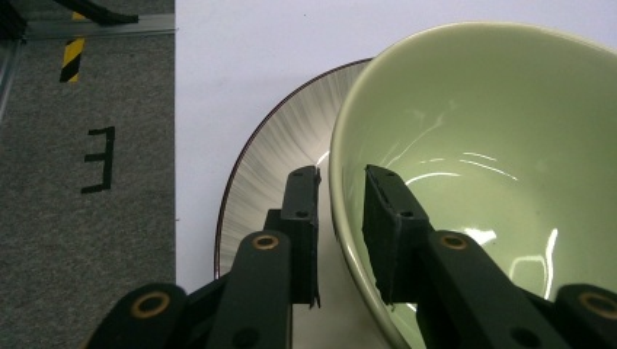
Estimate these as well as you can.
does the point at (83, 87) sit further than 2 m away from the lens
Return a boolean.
false
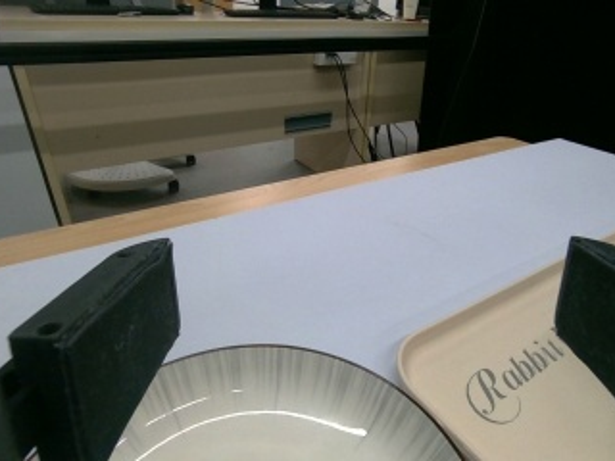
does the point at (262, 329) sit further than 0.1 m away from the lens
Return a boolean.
true
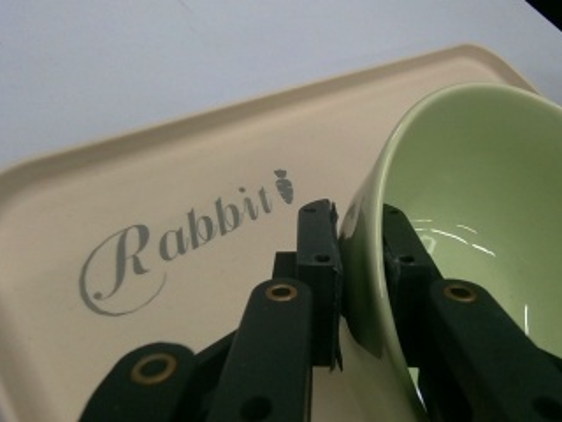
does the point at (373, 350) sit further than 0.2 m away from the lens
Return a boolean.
false
